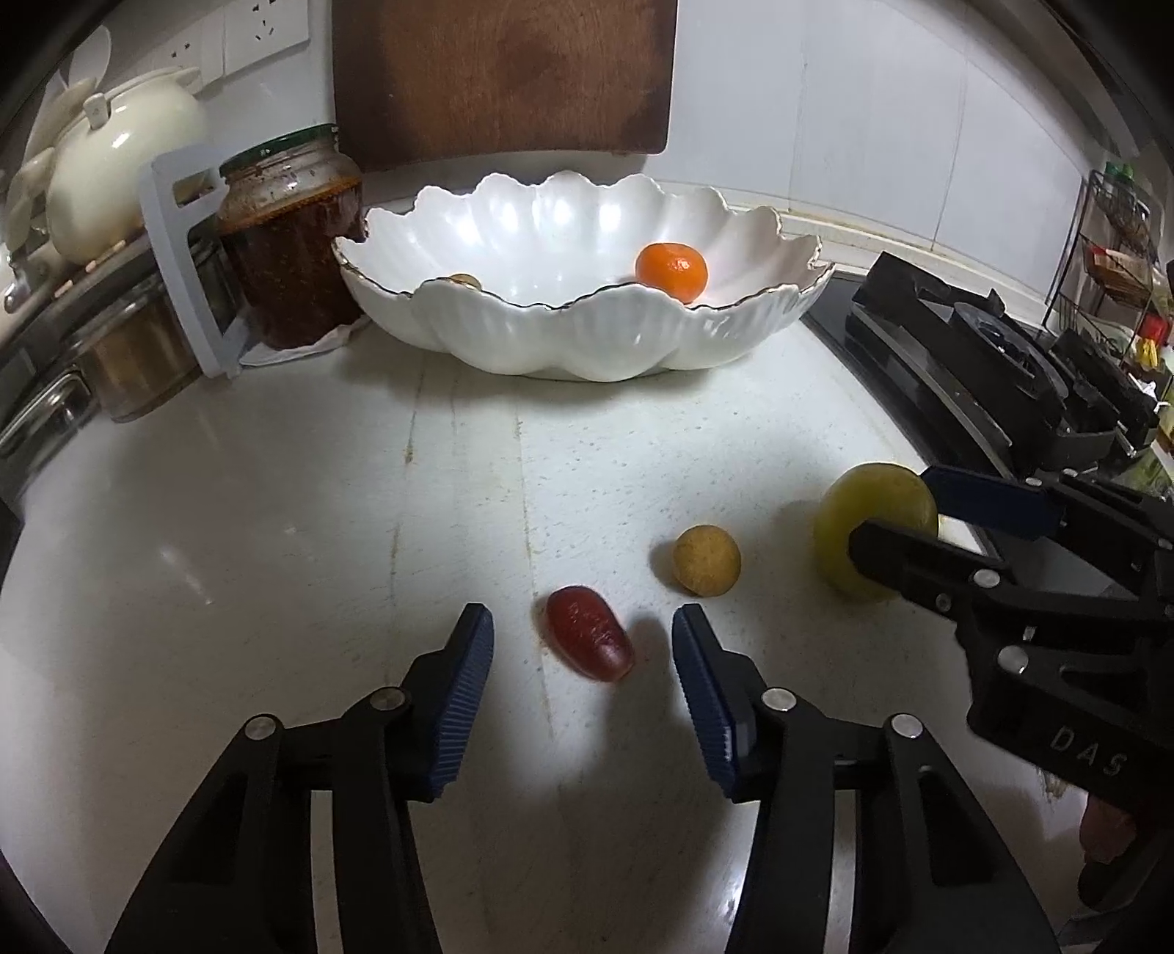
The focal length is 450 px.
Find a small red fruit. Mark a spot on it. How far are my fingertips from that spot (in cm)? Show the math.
Where the fingertips would meet: pixel (580, 615), depth ≈ 13.1 cm
Small red fruit: pixel (589, 643), depth ≈ 12.0 cm
Ahead = object depth - fingertip depth = 12.0 - 13.1 = -1.1 cm
Right of the fingertips ≈ 0.2 cm
Down from the fingertips ≈ 0.5 cm
Distance = sqrt(ahead^2 + right^2 + down^2) = sqrt((-1.1)^2 + 0.2^2 + 0.5^2) = 1.2 cm
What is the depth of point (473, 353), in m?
0.168
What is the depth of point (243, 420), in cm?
20.6
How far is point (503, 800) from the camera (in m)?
0.101
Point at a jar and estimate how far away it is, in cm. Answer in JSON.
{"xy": [290, 235], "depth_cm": 19.0}
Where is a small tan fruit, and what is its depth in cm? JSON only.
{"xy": [706, 560], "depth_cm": 13.3}
